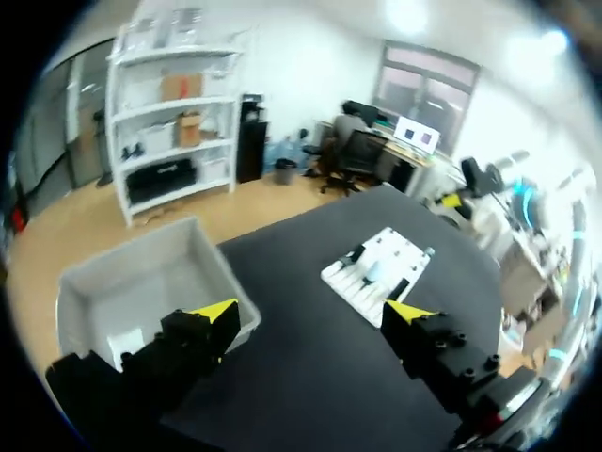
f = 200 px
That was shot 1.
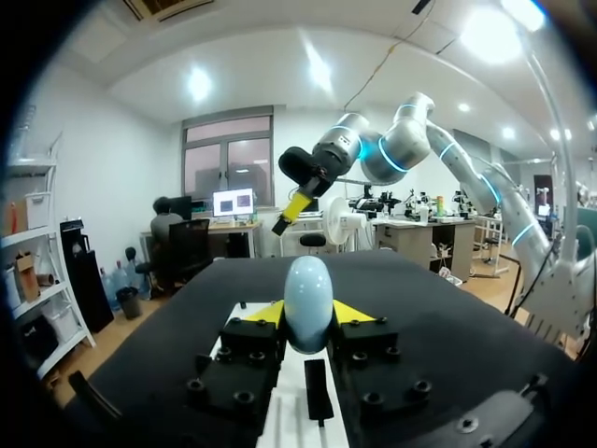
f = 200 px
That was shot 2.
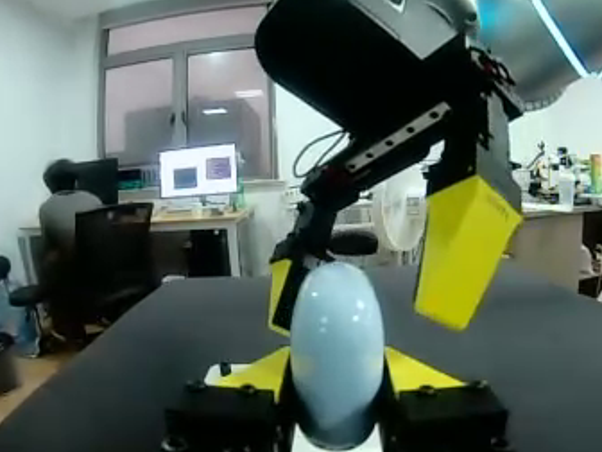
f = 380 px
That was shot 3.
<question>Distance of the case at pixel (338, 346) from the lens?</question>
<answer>About 0.09 metres.</answer>
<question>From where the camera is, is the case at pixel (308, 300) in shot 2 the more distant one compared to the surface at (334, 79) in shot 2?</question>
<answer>No.</answer>
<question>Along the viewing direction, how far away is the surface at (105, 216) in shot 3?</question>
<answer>About 1.51 metres.</answer>
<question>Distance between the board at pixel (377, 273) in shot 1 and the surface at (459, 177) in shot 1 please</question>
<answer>About 2.25 metres.</answer>
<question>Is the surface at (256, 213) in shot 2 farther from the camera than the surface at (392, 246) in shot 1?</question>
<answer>Yes.</answer>
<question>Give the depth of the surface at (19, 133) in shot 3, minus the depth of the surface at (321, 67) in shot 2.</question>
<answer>0.41 metres.</answer>
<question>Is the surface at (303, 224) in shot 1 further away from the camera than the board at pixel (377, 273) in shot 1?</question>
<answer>Yes.</answer>
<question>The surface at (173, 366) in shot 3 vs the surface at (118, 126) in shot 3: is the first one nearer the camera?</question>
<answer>Yes.</answer>
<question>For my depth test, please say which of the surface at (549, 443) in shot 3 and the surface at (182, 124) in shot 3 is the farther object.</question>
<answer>The surface at (182, 124) in shot 3.</answer>
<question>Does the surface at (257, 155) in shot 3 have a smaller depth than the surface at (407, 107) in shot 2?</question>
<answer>No.</answer>
